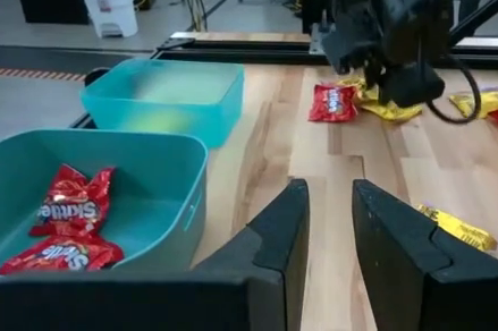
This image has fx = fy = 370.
**Question:** If the arm carries something sideways from the red candy packet at 74,210 to the yellow packet at 480,235, which direction does it move across the picture, right or left?
**Answer:** right

**Question:** Asked which side of the yellow packet at 480,235 the red candy packet at 74,210 is on, which answer would be a lie, right or left?
**Answer:** right

